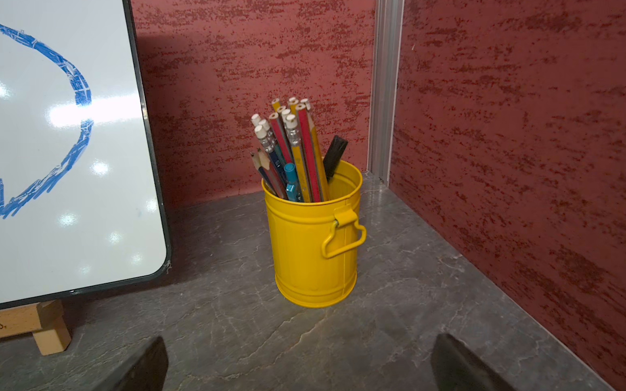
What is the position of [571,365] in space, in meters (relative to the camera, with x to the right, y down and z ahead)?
(0.199, 0.123, 0.222)

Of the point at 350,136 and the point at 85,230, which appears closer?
the point at 85,230

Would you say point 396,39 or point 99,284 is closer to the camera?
point 99,284

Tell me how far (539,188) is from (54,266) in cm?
45.9

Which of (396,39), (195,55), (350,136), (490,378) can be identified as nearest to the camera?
(490,378)

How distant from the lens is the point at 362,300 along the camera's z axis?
0.28m

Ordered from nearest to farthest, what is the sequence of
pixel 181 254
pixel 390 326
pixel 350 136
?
pixel 390 326, pixel 181 254, pixel 350 136

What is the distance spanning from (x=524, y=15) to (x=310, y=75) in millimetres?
278

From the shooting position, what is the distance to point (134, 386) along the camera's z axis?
7.4cm

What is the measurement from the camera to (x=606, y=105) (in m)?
0.23

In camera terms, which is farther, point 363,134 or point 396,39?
point 363,134

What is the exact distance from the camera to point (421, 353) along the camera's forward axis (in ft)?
0.76

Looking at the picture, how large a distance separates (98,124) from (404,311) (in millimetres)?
322

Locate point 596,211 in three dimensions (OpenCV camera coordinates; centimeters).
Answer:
(23.7, 1.3, 24.3)

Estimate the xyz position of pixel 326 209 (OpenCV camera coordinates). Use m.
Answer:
(0.010, 0.011, 0.219)

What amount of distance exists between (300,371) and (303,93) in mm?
384

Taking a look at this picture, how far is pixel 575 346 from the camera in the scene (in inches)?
10.92

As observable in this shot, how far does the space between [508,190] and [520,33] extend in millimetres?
147

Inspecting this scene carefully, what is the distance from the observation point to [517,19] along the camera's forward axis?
0.28 meters

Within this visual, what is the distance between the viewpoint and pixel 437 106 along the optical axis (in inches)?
15.58

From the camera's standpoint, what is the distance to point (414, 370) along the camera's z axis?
0.724ft

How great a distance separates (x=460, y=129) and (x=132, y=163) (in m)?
0.38

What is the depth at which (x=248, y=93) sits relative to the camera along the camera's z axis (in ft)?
1.43
